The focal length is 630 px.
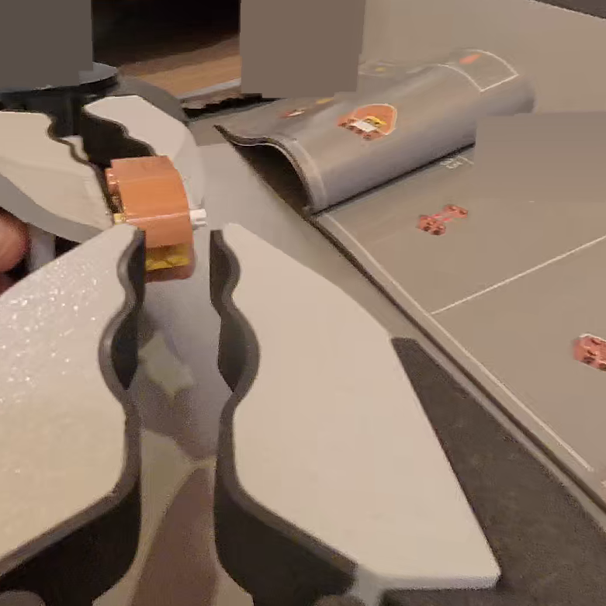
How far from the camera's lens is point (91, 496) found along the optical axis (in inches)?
2.68

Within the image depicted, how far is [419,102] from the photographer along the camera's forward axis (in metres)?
0.335

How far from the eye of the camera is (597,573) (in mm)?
73

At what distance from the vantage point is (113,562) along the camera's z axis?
0.073 m

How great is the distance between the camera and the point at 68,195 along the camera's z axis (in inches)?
6.47

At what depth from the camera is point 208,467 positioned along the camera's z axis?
232 millimetres

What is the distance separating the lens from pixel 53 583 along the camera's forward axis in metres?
0.066

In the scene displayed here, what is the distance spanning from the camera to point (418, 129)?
329 mm

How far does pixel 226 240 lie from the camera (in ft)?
0.387
